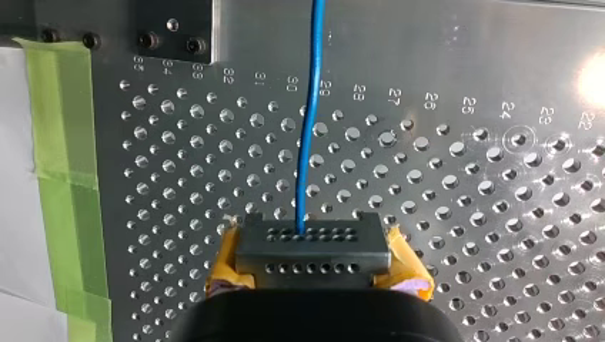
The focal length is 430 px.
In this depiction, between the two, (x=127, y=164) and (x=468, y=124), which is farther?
(x=127, y=164)

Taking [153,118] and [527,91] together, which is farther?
[153,118]

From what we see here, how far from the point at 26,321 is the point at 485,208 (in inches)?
15.02

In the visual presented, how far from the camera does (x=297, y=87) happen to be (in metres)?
0.253

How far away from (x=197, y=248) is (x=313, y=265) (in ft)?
0.700

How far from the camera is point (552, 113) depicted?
22.8cm

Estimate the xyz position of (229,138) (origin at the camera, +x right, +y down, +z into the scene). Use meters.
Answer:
(-0.048, -0.028, 0.274)

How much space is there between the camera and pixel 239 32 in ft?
0.822

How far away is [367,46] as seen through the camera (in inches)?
9.35

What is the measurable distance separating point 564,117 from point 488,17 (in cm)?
6.6

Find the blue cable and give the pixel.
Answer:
(307, 143)

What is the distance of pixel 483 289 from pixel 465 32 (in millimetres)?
154

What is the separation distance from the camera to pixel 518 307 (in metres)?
0.267

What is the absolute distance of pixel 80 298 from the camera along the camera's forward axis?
1.141 ft

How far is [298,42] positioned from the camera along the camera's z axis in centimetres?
24.5

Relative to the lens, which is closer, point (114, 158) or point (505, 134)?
point (505, 134)

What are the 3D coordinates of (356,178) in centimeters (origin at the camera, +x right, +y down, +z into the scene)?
(3.2, -0.3, 26.4)

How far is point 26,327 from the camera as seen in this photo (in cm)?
37.5
